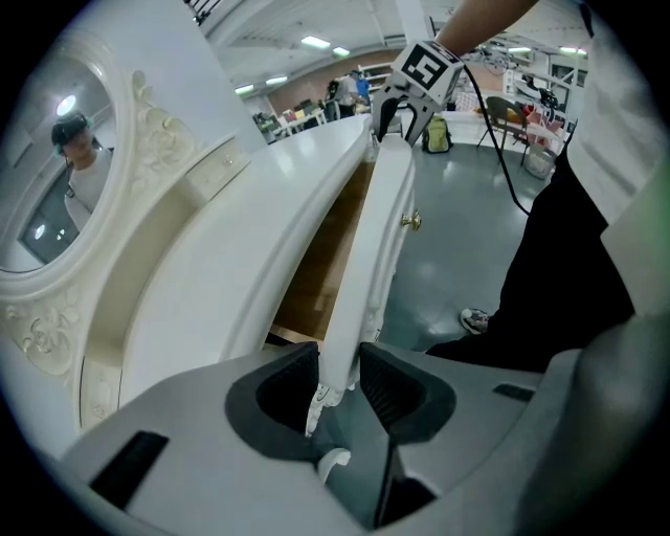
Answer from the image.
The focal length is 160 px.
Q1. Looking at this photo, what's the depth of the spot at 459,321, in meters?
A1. 0.649 m

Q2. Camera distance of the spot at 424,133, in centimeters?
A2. 134.3 cm

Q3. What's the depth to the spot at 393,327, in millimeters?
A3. 755 mm

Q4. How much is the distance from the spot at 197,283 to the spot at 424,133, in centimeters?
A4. 224.1 cm

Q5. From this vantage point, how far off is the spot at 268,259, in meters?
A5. 0.100 m

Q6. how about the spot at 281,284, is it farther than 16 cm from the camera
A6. No

